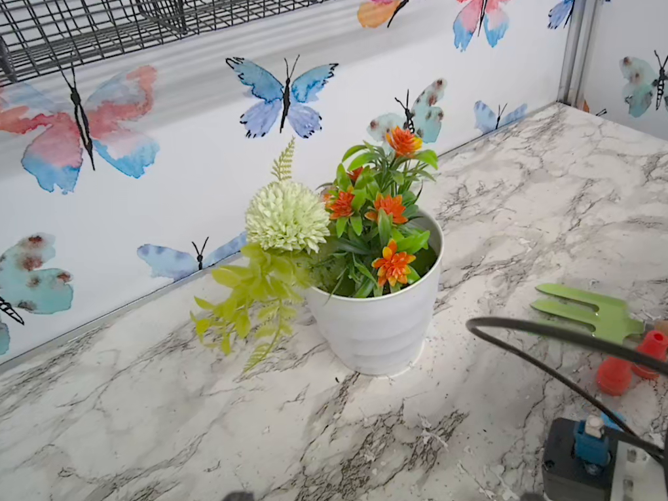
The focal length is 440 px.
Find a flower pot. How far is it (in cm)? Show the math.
Position in the image: (372, 329)
Endpoints: (331, 347), (438, 274)
Size in the image = √((438 - 331)² + (347 - 274)²) = 130 px
Real size ≈ 11.3 cm
Depth = focal length · real size / size in the image = 440 · 11.3 / 130 = 38.2 cm
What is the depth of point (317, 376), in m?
0.415
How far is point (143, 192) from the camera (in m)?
0.487
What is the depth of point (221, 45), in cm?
46.8
